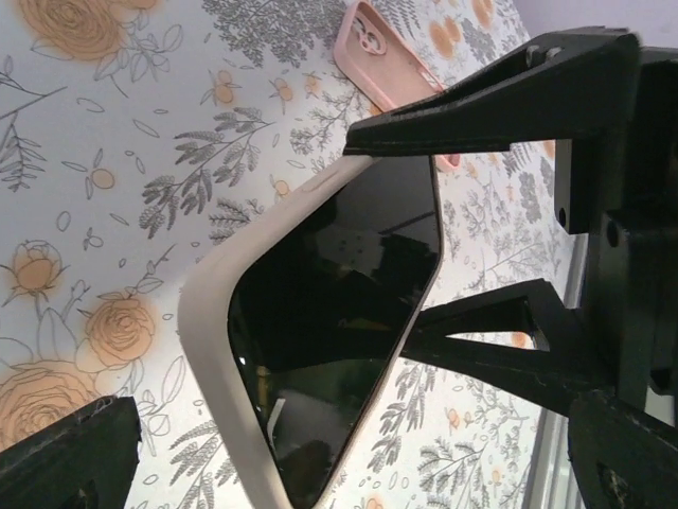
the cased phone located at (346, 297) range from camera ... 6 inches.
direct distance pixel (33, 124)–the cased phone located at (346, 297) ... 6 inches.
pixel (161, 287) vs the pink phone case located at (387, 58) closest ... Pixel (161, 287).
